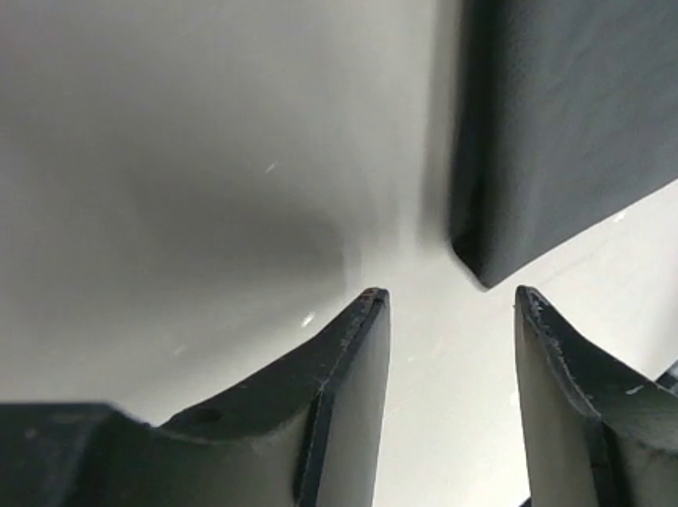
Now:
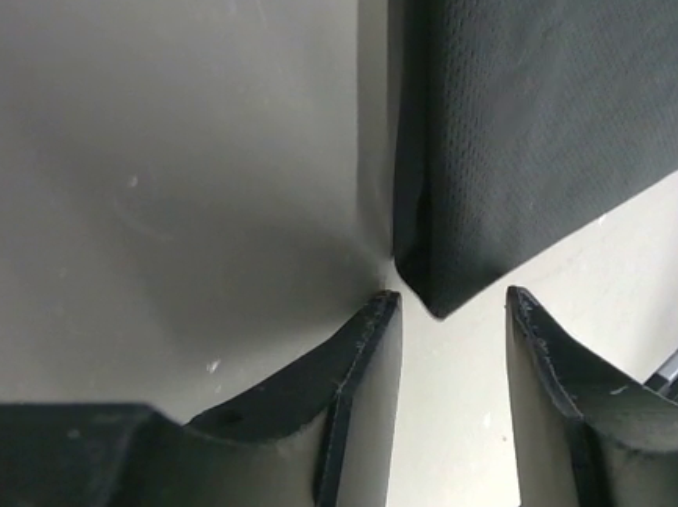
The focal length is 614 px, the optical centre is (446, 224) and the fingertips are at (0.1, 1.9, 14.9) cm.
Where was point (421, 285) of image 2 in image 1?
[471, 261]
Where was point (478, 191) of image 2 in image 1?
[522, 183]
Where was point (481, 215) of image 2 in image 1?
[524, 203]
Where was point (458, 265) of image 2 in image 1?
[502, 244]
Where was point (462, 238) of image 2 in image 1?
[508, 222]
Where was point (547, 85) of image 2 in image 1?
[577, 99]
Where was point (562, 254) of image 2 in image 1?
[584, 247]
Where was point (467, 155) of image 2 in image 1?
[515, 153]
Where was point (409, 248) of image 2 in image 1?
[463, 230]
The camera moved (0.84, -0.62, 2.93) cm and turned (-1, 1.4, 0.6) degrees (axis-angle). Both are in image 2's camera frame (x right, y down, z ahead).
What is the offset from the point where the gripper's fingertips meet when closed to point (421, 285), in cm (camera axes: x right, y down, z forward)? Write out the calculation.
In image 1: (471, 261)
Lens distortion: small
Without the rotation = (471, 261) rotated by (1, -1.4, -0.6) degrees = (456, 250)
Shift in x = 456 - 421 = 35 px
Pixels from centre = 456 - 446 = 10 px
Depth = (focal length × move right - pixels from centre × move ahead) / shift = (614 × 0.84 - 10 × 2.93) / 35 = (515.76 - 29.3) / 35 = 486.46 / 35 = 13.9 cm
Right of the camera = (x - centre x) × depth / focal length = (421 - 446) × 13.9 / 614 = -0.6 cm
Down from the camera = (y - centre y) × depth / focal length = (285 - 224) × 13.9 / 614 = 1.4 cm
Offset = (right, down, depth) - fingertips = (-0.6, 1.4, 13.9) - (0.1, 1.9, 14.9) = (-0.7, -0.5, -1.0) cm
If I closed now, would that point be between the fingertips? maybe
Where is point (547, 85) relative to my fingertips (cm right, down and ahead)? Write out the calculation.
In image 1: (577, 99)
Lens distortion: small, but the parallax is too slight for a reliable depth
Depth by eye ≈ 15.0 cm
Right of the camera = (x - centre x) × depth / focal length = (547 - 446) × 15.0 / 614 = 2.5 cm
Down from the camera = (y - centre y) × depth / focal length = (85 - 224) × 15.0 / 614 = -3.4 cm
Offset = (right, down, depth) - fingertips = (2.5, -3.4, 15.0) - (0.1, 1.9, 14.9) = (2.4, -5.3, 0.1) cm
If I closed now, would that point be between the fingertips? no
